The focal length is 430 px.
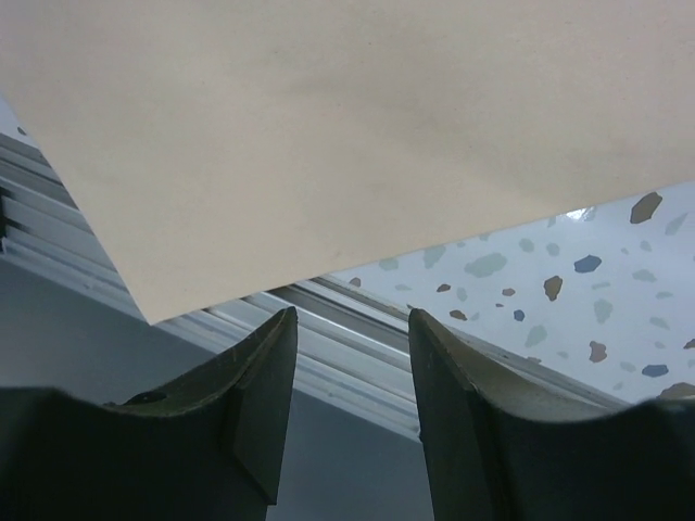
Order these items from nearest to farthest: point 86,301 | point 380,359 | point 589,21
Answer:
point 589,21 → point 380,359 → point 86,301

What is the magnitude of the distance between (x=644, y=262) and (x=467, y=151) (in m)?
0.130

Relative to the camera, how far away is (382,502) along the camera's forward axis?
1.432 feet

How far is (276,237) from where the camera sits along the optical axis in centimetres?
31.2

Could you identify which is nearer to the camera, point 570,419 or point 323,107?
point 570,419

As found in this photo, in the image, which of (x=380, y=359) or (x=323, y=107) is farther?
(x=380, y=359)

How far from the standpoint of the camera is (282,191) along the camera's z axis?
11.53 inches

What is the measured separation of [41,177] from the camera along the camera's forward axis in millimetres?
342

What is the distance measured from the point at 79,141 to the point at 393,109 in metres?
0.235

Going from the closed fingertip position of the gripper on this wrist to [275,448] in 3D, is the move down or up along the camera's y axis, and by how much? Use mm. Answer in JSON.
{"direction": "down", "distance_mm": 29}

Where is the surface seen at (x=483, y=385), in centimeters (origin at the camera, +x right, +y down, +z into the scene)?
(2.4, 2.3, 8.1)

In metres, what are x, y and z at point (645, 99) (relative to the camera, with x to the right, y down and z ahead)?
(0.150, -0.087, 0.219)

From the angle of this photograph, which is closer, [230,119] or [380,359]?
[230,119]

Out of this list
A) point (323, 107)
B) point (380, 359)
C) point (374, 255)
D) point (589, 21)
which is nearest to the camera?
point (589, 21)

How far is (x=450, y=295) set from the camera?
0.305 meters

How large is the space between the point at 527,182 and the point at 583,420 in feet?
0.773

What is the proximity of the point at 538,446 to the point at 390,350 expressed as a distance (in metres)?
0.297

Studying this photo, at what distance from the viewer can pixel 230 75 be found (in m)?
0.262

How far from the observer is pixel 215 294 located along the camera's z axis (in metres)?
0.352

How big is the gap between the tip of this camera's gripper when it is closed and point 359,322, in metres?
0.189

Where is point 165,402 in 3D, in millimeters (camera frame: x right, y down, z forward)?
(-31, 22, 69)

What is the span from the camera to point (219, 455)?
0.067 m

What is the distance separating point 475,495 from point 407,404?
1.000 ft

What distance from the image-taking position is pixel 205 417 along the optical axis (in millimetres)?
61

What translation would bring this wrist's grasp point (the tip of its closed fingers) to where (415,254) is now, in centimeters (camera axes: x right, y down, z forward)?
(4.2, -2.7, 14.6)

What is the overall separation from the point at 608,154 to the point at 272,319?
0.212 m

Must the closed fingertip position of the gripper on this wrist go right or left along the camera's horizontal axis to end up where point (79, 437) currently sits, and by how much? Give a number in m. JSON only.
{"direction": "left", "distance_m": 0.024}
